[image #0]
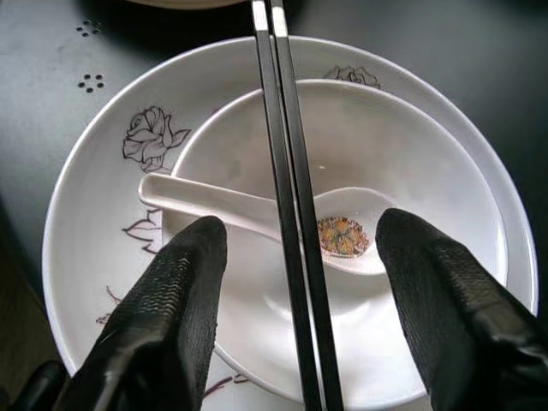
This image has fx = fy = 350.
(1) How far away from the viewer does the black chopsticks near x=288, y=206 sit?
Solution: ~0.119 metres.
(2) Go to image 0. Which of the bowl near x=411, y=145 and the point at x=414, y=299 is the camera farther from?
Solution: The bowl near x=411, y=145.
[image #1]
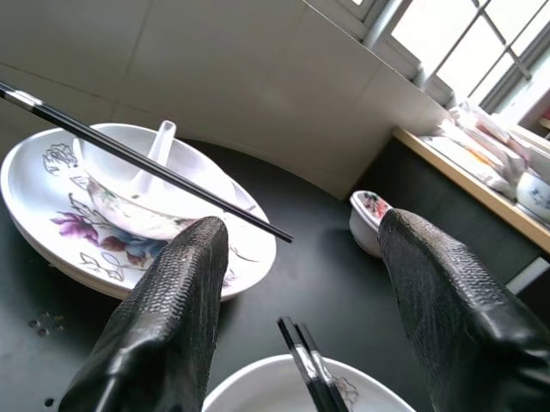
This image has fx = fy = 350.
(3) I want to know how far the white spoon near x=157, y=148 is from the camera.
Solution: ~0.326 metres.
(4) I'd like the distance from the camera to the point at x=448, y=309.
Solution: ~0.064 metres.
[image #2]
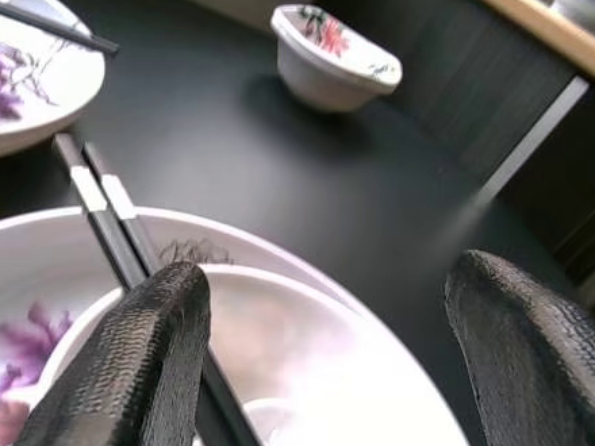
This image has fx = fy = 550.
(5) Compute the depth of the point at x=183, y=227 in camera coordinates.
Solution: ~0.232 metres.
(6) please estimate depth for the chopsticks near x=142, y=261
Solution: ~0.165 metres.
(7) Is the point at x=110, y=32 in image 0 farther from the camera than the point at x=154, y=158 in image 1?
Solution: No.
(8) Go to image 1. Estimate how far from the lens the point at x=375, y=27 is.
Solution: ~0.727 metres.
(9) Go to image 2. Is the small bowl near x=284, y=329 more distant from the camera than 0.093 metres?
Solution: Yes.
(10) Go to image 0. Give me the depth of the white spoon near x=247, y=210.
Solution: ~0.142 metres.
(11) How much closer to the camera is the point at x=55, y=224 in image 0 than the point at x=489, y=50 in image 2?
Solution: 0.436 metres.
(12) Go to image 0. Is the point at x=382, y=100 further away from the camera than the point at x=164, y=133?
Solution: No.
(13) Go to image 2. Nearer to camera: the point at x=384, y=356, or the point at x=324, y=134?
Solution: The point at x=384, y=356.
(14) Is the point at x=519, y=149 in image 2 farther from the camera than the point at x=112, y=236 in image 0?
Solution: Yes.
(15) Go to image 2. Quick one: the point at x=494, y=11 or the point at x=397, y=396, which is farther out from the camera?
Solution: The point at x=494, y=11.
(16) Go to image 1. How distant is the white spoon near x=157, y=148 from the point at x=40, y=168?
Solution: ~0.097 metres.
